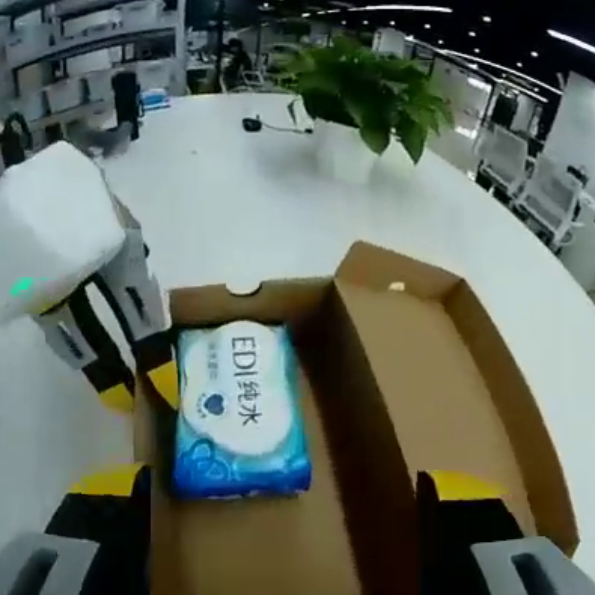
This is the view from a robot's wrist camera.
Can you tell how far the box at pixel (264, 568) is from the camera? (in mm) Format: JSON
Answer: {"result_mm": 192}
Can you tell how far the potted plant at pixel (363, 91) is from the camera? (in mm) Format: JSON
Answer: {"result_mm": 427}
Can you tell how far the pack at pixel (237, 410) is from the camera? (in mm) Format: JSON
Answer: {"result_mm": 213}
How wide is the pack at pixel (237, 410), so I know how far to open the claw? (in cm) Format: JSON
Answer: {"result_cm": 8.7}
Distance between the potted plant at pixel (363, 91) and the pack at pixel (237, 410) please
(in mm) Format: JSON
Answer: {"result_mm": 557}
